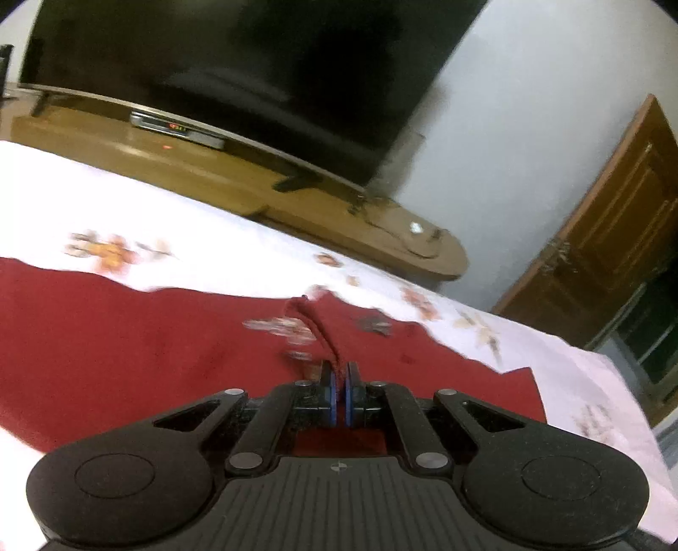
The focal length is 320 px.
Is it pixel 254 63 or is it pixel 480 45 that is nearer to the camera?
pixel 254 63

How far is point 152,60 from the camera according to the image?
19.00 inches

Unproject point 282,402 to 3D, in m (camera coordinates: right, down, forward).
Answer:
(-0.018, 0.033, 0.090)

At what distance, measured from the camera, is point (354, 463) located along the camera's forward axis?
61mm

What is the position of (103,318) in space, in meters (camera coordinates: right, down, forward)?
(-0.155, 0.017, 0.164)

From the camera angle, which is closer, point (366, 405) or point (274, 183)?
point (366, 405)

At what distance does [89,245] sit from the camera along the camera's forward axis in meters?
0.199

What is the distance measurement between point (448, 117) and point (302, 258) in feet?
2.968

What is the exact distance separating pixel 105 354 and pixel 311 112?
678 mm

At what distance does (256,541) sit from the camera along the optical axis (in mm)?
38

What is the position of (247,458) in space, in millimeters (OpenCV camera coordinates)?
(-20, 36, 61)

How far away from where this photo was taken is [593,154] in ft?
3.267

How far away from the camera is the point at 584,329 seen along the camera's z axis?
4.666 ft

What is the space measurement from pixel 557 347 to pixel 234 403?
28.91 inches

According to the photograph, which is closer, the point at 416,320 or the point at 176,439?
the point at 176,439

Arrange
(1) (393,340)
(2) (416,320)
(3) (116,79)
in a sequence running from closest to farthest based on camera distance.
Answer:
(1) (393,340) < (2) (416,320) < (3) (116,79)

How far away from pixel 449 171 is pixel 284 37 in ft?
2.493

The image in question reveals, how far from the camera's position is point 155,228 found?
258 mm

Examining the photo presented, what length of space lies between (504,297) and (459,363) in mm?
1272

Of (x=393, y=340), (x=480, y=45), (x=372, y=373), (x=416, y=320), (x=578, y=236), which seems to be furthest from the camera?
(x=578, y=236)

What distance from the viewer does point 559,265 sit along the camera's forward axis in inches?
47.92

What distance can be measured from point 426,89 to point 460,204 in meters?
0.600

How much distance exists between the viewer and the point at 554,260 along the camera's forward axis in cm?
120.9
